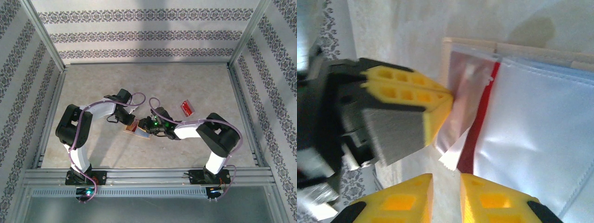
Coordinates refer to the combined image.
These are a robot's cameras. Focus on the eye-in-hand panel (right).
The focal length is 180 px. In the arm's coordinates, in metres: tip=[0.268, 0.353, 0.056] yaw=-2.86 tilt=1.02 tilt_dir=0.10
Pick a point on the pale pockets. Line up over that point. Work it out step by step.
Pale pockets: pixel (538, 130)
Spot straight below the gripper: (506, 157)
Error right in the image ≈ 0.018 m
Error up in the image ≈ 0.025 m
Image right, in the arm's axes = (cos(yaw), sin(yaw)) = (cos(-2.86), sin(-2.86)) = (-0.961, -0.278)
Image up, in the arm's axes = (-sin(yaw), cos(yaw)) = (0.278, -0.961)
Move = error right * image right + error up * image up = 0.018 * (-0.961, -0.278) + 0.025 * (0.278, -0.961) = (-0.010, -0.029) m
New position = tip + move = (0.268, 0.353) + (-0.010, -0.029) = (0.258, 0.324) m
Length of the move = sqrt((-0.010)^2 + (-0.029)^2) = 0.031 m
Lined up already (within 0.02 m)? 0.031 >= 0.02, so no
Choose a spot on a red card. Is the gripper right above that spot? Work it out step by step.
Red card: pixel (479, 121)
Spot straight below the gripper: (506, 157)
Error right in the image ≈ -0.024 m
Error up in the image ≈ 0.018 m
Image right, in the arm's axes = (cos(yaw), sin(yaw)) = (cos(-2.86), sin(-2.86)) = (-0.961, -0.278)
Image up, in the arm's axes = (-sin(yaw), cos(yaw)) = (0.278, -0.961)
Move = error right * image right + error up * image up = -0.024 * (-0.961, -0.278) + 0.018 * (0.278, -0.961) = (0.028, -0.011) m
New position = tip + move = (0.268, 0.353) + (0.028, -0.011) = (0.296, 0.342) m
Length of the move = sqrt(0.028^2 + (-0.011)^2) = 0.030 m
Lined up (within 0.02 m)? 0.030 >= 0.02, so no
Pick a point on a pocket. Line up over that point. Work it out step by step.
Pocket: pixel (459, 107)
Spot straight below the gripper: (506, 157)
Error right in the image ≈ -0.047 m
Error up in the image ≈ 0.023 m
Image right, in the arm's axes = (cos(yaw), sin(yaw)) = (cos(-2.86), sin(-2.86)) = (-0.961, -0.278)
Image up, in the arm's axes = (-sin(yaw), cos(yaw)) = (0.278, -0.961)
Move = error right * image right + error up * image up = -0.047 * (-0.961, -0.278) + 0.023 * (0.278, -0.961) = (0.052, -0.009) m
New position = tip + move = (0.268, 0.353) + (0.052, -0.009) = (0.320, 0.344) m
Length of the move = sqrt(0.052^2 + (-0.009)^2) = 0.053 m
Lined up already (within 0.02 m)? 0.053 >= 0.02, so no
